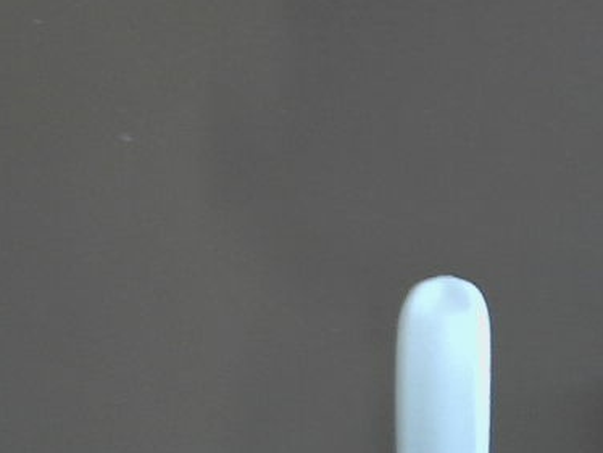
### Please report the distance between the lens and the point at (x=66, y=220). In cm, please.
approximately 28.8 centimeters

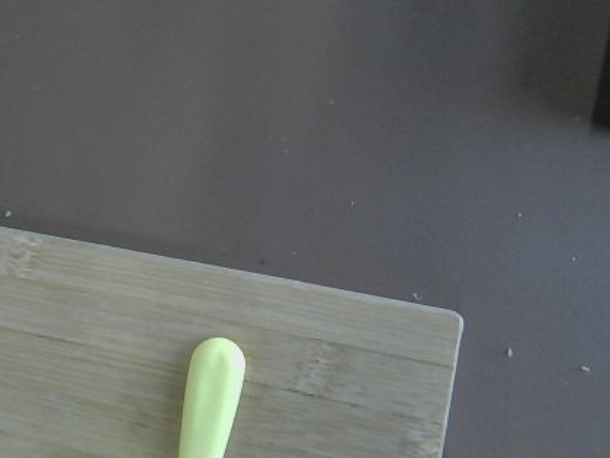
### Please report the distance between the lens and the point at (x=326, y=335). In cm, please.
approximately 27.1 centimeters

